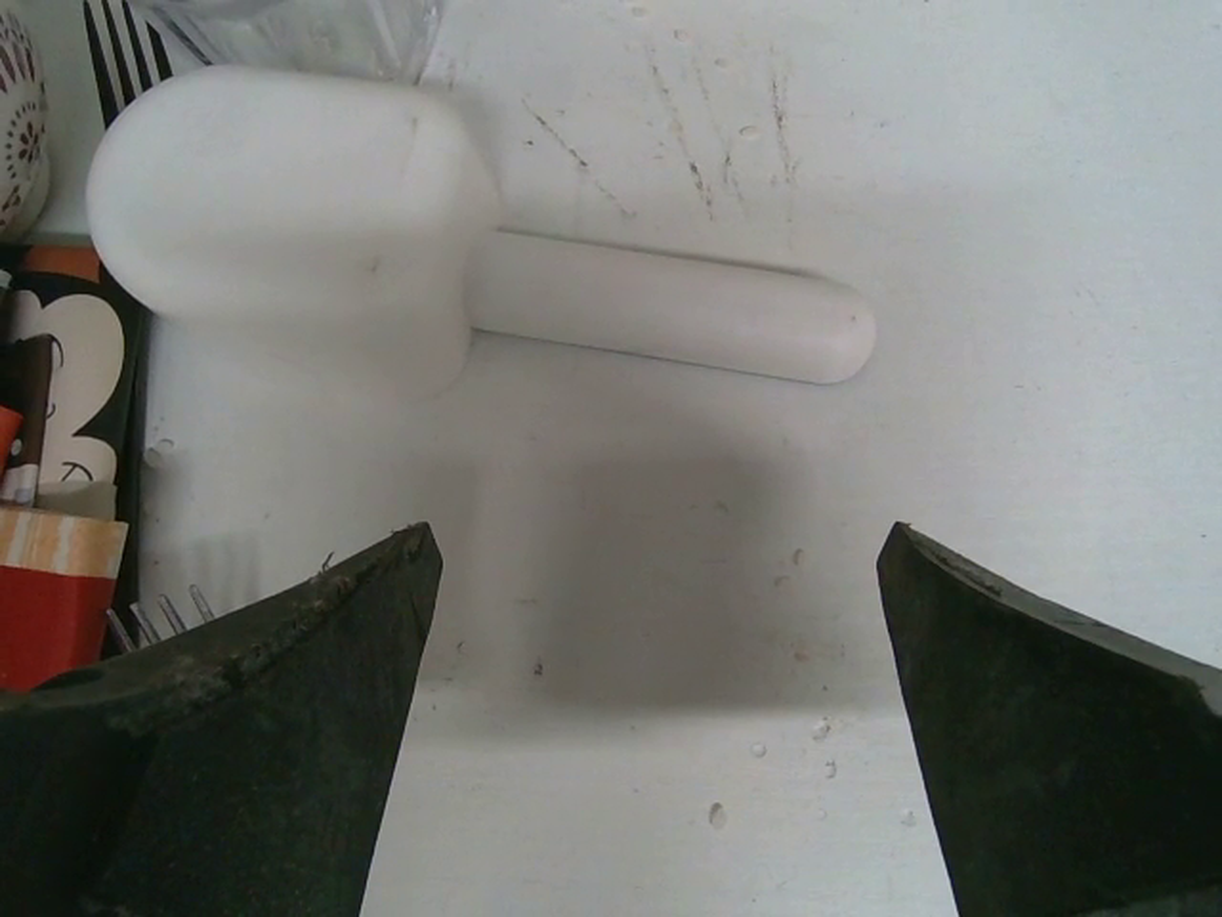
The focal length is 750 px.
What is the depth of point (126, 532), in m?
0.184
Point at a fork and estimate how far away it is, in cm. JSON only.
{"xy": [125, 46], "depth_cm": 20.7}
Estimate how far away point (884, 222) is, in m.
0.196
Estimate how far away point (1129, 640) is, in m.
0.080
